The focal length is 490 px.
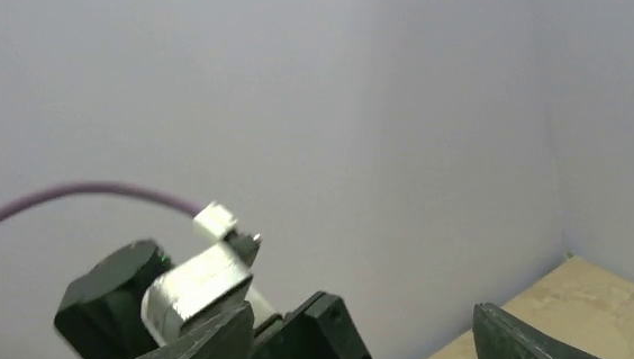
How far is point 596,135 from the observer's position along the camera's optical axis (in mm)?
735

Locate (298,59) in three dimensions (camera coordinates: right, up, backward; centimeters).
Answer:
(-2.2, 15.7, -65.2)

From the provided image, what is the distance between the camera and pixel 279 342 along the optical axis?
0.865 ft

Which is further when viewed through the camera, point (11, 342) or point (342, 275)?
point (342, 275)

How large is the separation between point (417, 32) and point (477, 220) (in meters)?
0.331

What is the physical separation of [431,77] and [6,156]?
54.6 centimetres

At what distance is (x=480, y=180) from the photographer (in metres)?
0.798

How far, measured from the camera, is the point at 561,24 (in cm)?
71.5

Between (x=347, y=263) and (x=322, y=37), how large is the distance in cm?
33.3

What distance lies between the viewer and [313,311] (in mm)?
271

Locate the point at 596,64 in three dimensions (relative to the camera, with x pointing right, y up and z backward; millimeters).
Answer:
(414, 171, -685)

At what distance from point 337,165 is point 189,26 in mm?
263

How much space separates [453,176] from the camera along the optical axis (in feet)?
2.552

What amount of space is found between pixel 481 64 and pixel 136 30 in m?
0.489

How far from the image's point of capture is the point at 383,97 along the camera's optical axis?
0.705m

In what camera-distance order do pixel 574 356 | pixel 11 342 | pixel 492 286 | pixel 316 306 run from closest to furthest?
1. pixel 574 356
2. pixel 316 306
3. pixel 11 342
4. pixel 492 286

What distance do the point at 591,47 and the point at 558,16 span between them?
0.075 m

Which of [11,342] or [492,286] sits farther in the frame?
[492,286]

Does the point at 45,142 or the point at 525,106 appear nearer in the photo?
the point at 45,142

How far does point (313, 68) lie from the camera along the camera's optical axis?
2.171 feet

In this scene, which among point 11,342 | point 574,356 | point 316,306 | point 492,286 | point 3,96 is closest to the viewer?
point 574,356

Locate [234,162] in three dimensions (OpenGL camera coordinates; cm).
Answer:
(-10.6, 2.1, -65.7)

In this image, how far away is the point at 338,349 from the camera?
26.8cm
